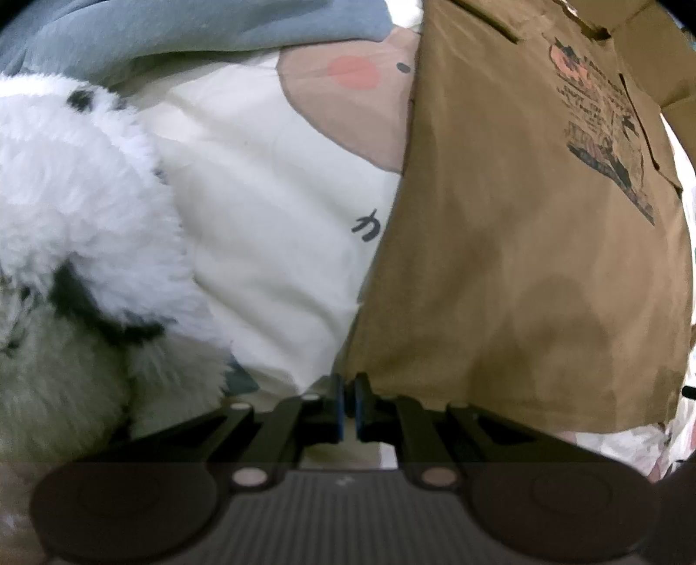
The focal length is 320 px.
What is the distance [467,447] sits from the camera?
0.235 feet

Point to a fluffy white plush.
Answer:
(77, 194)

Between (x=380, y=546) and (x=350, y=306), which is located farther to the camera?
(x=350, y=306)

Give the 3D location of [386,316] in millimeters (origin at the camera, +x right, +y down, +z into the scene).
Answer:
(20, 8, 175)

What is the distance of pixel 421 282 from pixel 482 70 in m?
0.237

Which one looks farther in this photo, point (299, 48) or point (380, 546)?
point (299, 48)

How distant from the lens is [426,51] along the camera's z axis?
0.729 feet

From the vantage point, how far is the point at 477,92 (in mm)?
224

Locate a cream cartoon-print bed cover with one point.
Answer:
(270, 217)

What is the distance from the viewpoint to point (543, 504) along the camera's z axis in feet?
0.145

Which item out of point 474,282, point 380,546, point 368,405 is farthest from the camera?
point 474,282

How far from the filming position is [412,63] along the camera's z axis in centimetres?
22.4

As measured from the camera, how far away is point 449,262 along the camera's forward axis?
0.184m

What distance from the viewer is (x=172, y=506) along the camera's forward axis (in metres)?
0.045

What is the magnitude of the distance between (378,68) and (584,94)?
1.074ft

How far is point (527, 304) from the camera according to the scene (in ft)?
0.608

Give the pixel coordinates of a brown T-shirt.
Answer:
(500, 261)

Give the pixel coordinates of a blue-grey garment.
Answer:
(174,35)

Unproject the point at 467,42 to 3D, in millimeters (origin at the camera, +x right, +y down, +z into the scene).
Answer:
(122, -270, 235)

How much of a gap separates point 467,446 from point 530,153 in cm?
25.3
